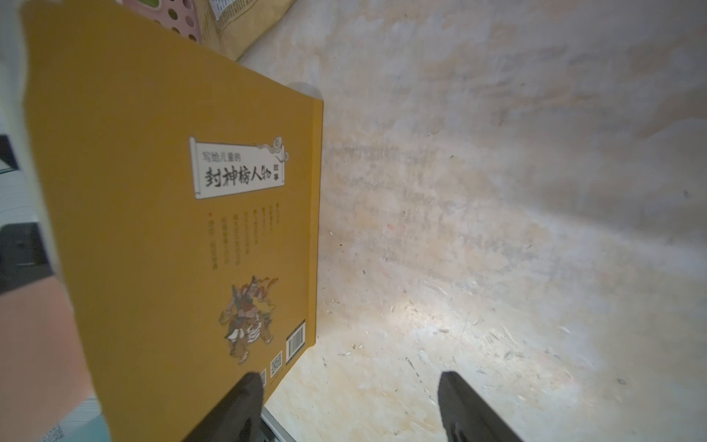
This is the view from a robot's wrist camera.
What do the fingertips have to move, sideways, up/down and forward/back, to reach the yellow back cover at (x=172, y=229)? Answer in mm. A rough figure will do.
=> left 86 millimetres / up 35 millimetres / forward 43 millimetres
